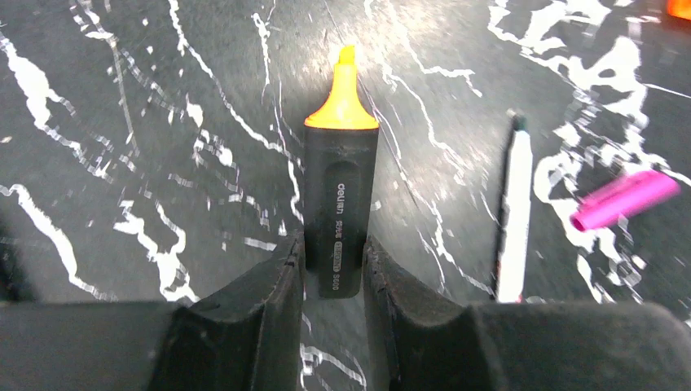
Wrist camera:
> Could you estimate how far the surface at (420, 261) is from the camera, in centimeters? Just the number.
17.1
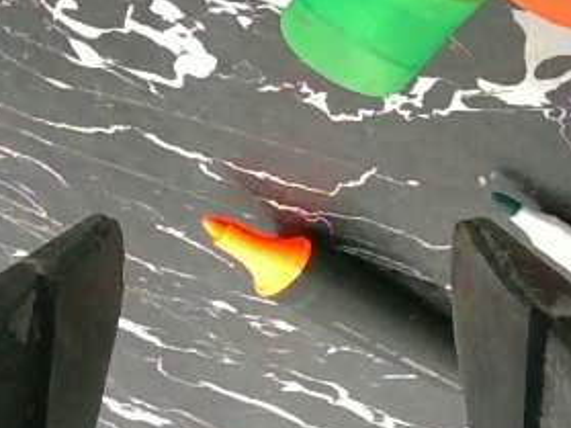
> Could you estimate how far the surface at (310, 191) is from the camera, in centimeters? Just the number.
23.0
